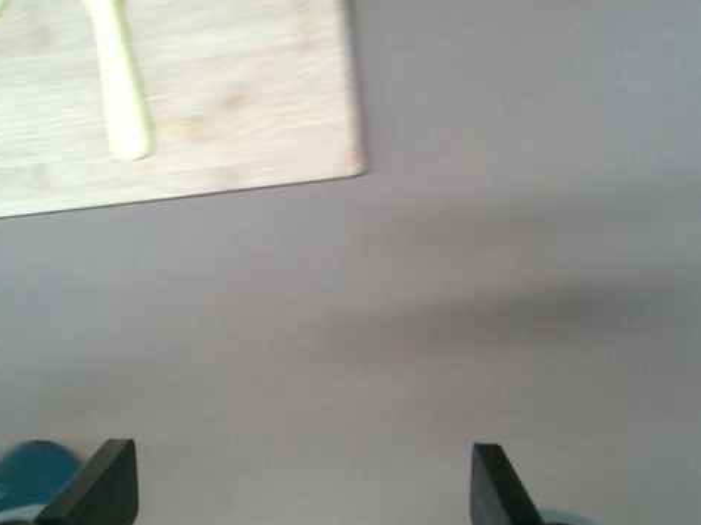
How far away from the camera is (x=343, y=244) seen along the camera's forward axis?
1.402 feet

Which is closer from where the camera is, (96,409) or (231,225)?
(231,225)

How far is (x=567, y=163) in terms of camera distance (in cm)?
40.5

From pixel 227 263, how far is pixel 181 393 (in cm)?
11.5

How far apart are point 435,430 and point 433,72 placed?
272 millimetres

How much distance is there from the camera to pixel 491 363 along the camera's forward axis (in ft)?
1.441

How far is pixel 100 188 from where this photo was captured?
421 millimetres

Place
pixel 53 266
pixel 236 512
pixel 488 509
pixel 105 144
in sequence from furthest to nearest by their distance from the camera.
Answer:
pixel 236 512 → pixel 53 266 → pixel 105 144 → pixel 488 509

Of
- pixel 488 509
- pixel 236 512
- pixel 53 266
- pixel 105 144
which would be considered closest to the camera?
pixel 488 509

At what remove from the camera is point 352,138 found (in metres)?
0.402

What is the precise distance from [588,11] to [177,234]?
0.334 metres

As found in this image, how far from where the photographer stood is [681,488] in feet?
1.476

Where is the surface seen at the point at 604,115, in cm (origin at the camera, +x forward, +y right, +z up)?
(39.6, 17.8, 10.4)

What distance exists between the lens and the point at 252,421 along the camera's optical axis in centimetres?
46.1

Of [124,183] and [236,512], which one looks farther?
[236,512]

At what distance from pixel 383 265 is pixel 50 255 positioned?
26.0 cm

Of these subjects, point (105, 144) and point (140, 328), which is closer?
point (105, 144)

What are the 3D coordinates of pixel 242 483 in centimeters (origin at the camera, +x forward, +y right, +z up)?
(47.3, -8.9, -18.2)

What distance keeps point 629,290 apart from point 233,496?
35.4cm

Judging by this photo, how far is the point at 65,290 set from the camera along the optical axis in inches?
17.65

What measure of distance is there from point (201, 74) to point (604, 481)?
1.434 feet

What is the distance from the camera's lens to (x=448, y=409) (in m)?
0.449

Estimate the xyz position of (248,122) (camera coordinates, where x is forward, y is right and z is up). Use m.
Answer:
(0.403, -0.073, 0.100)
